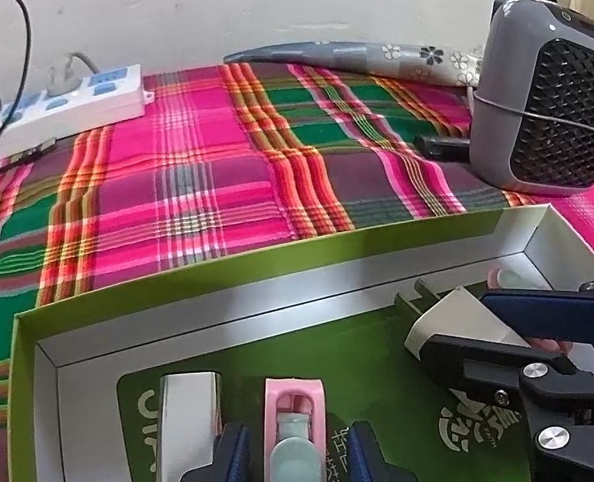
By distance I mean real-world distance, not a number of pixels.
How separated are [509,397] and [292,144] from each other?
212 millimetres

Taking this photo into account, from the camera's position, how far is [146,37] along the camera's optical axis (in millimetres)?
453

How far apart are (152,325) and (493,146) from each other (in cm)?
21.1

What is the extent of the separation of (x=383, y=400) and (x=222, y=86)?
0.31 m

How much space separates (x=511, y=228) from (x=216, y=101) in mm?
244

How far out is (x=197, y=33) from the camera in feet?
1.56

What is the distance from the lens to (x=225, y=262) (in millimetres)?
135

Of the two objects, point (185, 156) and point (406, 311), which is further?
point (185, 156)

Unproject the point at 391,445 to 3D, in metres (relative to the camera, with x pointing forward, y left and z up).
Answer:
(0.122, -0.033, -0.068)

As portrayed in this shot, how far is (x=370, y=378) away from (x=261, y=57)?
35.7cm

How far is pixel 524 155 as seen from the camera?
21.7 cm

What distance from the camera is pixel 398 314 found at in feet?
0.53

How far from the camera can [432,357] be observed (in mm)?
129

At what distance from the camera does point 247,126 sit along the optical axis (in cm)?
28.6

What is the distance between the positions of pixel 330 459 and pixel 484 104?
21.2cm

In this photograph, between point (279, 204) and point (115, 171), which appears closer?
point (279, 204)

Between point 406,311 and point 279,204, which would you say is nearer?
point 406,311

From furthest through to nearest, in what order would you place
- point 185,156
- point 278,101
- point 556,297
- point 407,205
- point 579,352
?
point 278,101
point 185,156
point 407,205
point 579,352
point 556,297

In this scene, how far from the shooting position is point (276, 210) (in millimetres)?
212

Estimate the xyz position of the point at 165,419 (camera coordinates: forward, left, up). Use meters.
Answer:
(0.114, 0.042, -0.055)

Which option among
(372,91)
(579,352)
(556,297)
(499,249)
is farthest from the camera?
(372,91)

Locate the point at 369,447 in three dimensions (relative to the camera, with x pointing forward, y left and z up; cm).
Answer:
(9.4, -1.9, -5.2)

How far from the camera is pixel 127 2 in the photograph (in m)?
0.41
